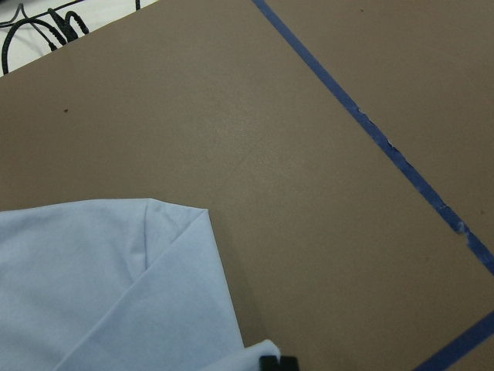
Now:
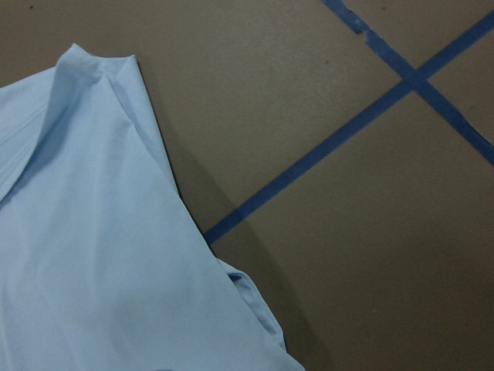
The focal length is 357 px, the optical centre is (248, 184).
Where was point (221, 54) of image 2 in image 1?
[307, 223]
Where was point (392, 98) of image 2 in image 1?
out of view
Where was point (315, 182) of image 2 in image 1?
out of view
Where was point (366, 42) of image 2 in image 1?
[468, 245]
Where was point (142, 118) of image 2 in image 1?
[214, 289]
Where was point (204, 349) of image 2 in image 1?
out of view
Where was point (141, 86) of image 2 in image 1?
[213, 245]
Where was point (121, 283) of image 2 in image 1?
out of view
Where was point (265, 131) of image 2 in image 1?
[363, 329]
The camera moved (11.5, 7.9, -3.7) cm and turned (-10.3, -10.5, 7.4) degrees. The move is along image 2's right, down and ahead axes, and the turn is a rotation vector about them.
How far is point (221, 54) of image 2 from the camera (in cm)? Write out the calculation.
Match in image 1: (307, 223)
Lens distortion: small
Without the rotation = (307, 223) rotated by (10.3, 10.5, -7.4) degrees = (378, 146)
Parallax in x = 378 - 221 = 157 px
Pixels from centre = 378 - 248 = 130 px
Depth = (focal length * move right - pixels from centre * move ahead) / parallax = (357 * 11.5 - 130 * (-3.7)) / 157 = (4105.5 - (-481)) / 157 = 4586.5 / 157 = 29.2 cm
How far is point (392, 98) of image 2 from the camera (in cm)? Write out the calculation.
Match in image 1: out of view, so can't triangulate
Depth by eye ≈ 24.2 cm
